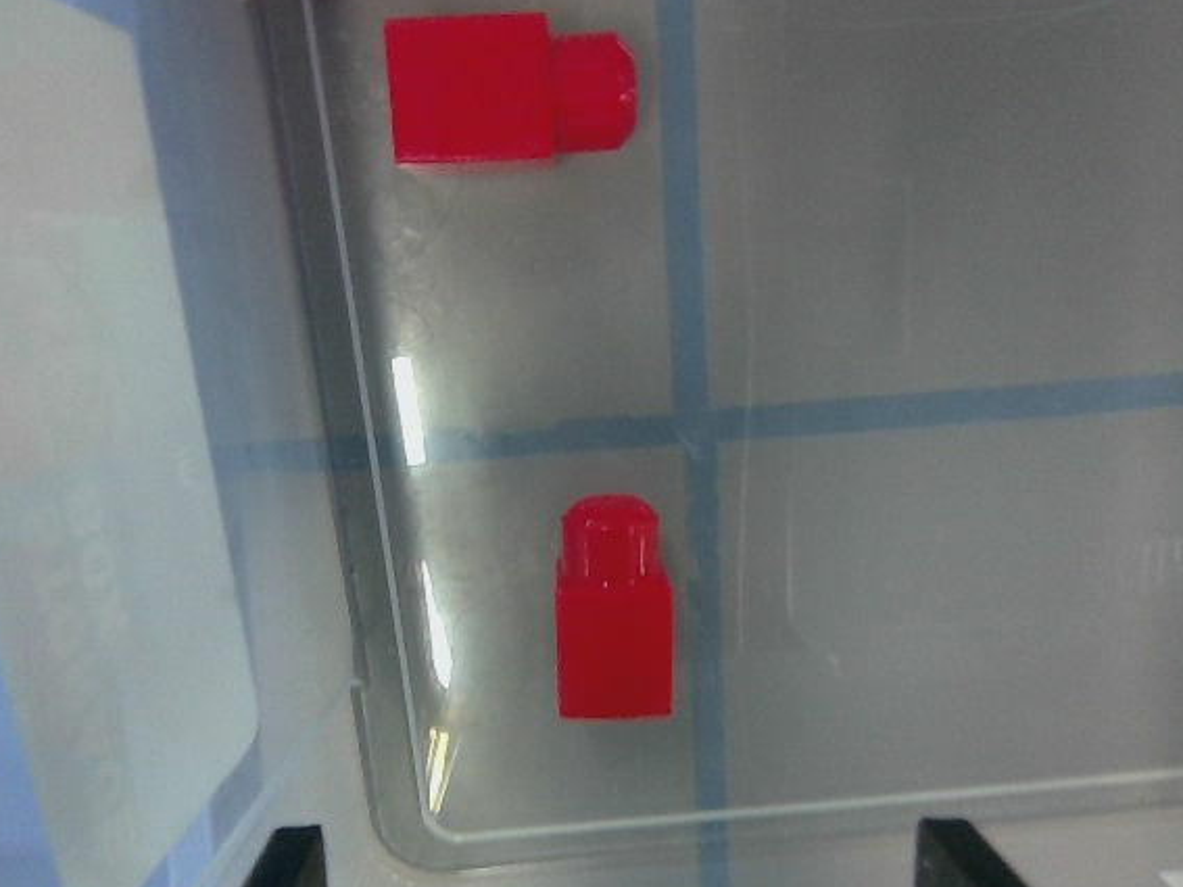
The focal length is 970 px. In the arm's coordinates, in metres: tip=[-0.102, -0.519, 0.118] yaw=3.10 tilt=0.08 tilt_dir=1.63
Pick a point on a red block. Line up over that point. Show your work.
Red block: at (614, 595)
Going straight down, the gripper lands at: (586, 645)
Gap right in the image ≈ 0.007 m
Gap up in the image ≈ 0.013 m
Image right, in the arm's axes = (cos(yaw), sin(yaw)) = (cos(3.10), sin(3.10)) = (-0.999, 0.042)
Image up, in the arm's axes = (-sin(yaw), cos(yaw)) = (-0.042, -0.999)
Move = gap right * image right + gap up * image up = 0.007 * (-0.999, 0.042) + 0.013 * (-0.042, -0.999) = (-0.008, -0.013) m
Target = tip + move = (-0.102, -0.519) + (-0.008, -0.013) = (-0.110, -0.532) m
Length of the move = sqrt((-0.008)^2 + (-0.013)^2) = 0.015 m
Lined up already (within 0.02 m)? 0.015 < 0.02, so yes
